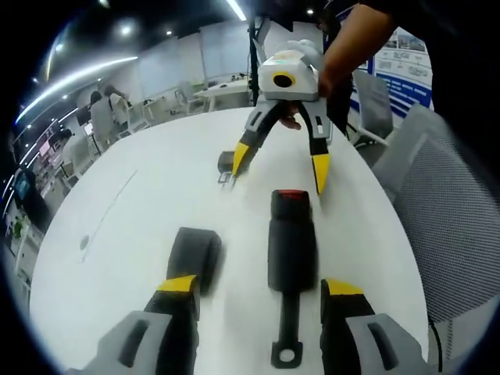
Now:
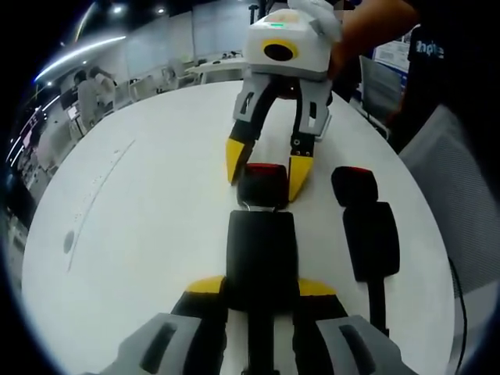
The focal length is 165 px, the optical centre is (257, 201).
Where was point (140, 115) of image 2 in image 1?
[146, 143]
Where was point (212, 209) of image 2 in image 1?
[178, 224]
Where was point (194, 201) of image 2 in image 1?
[169, 218]
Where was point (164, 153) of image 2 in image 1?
[157, 181]
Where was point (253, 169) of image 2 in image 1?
moved
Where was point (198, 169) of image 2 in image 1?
[176, 194]
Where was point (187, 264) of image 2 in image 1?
[156, 258]
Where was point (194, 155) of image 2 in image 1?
[176, 184]
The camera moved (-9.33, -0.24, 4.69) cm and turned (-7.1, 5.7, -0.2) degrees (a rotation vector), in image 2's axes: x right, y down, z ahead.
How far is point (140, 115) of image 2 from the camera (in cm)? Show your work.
Match in image 1: (146, 143)
Lens distortion: too large to triangulate
Depth: about 38.7 cm
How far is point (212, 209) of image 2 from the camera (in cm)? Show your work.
Match in image 1: (178, 224)
Lens distortion: too large to triangulate
Depth: about 16.8 cm
